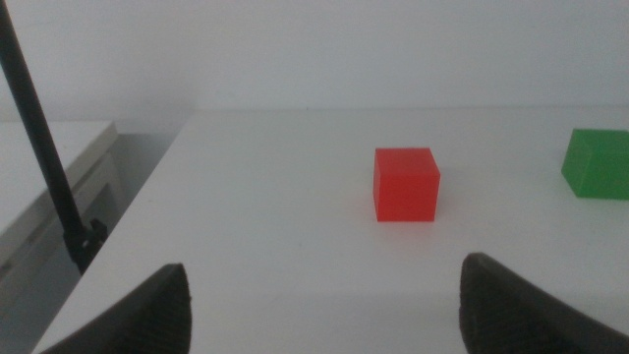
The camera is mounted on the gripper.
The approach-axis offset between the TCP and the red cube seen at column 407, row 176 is 25.6 cm.
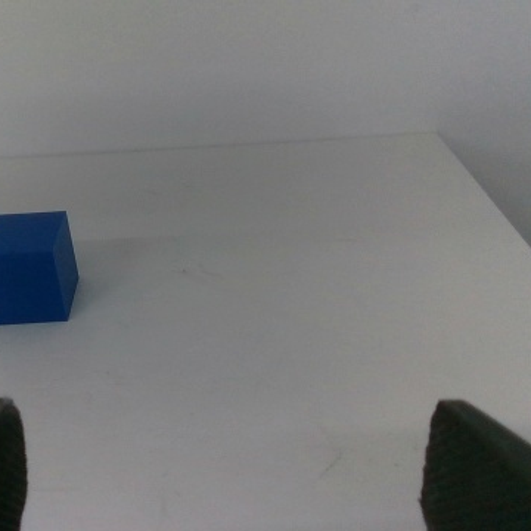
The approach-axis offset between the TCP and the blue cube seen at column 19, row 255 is 25.9 cm.
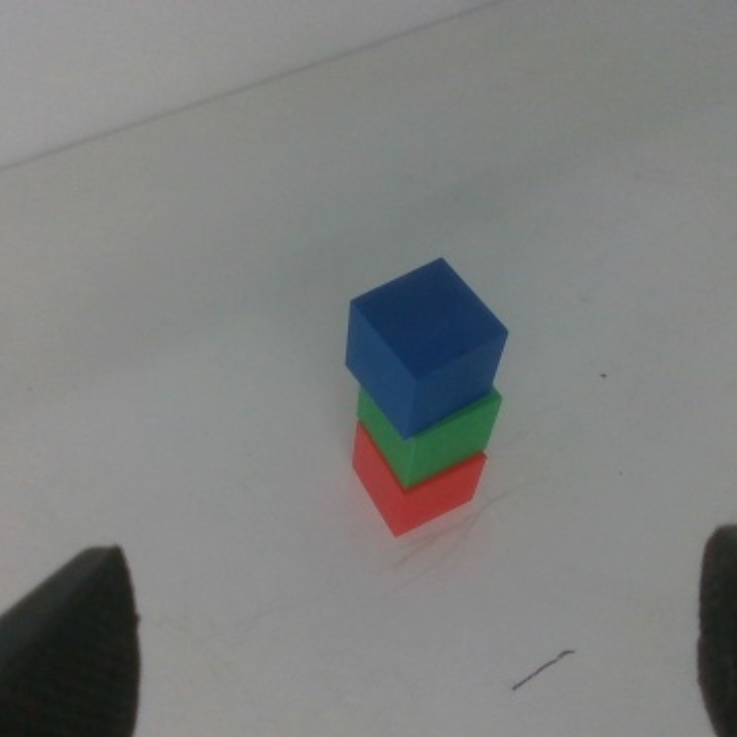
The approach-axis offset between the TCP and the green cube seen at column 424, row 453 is 29.7 cm.
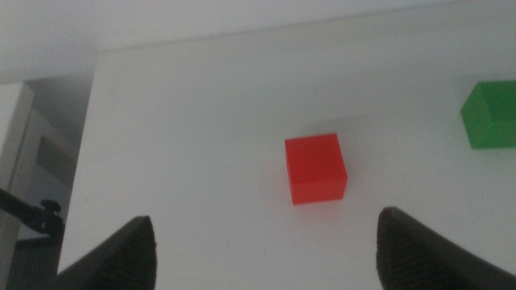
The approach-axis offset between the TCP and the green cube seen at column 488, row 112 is 24.2 cm.
